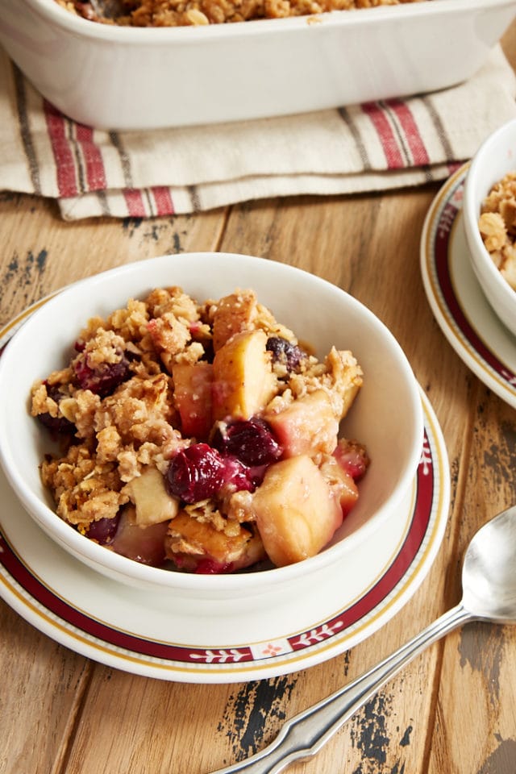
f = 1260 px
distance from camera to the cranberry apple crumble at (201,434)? 40.0 centimeters.
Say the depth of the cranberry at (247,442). 38.4 centimeters.
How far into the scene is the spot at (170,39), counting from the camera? 47.5 centimeters.
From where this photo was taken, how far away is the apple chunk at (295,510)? 37.7 centimeters.
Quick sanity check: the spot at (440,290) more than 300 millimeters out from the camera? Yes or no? Yes.
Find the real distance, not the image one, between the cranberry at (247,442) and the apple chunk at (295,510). 2.6 centimeters.
